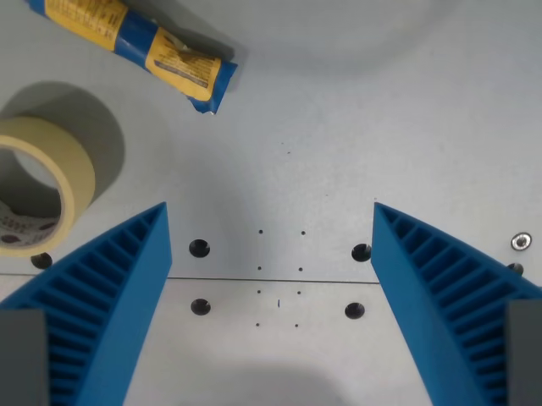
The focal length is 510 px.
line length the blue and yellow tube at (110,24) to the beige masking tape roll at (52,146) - 3.8 inches.
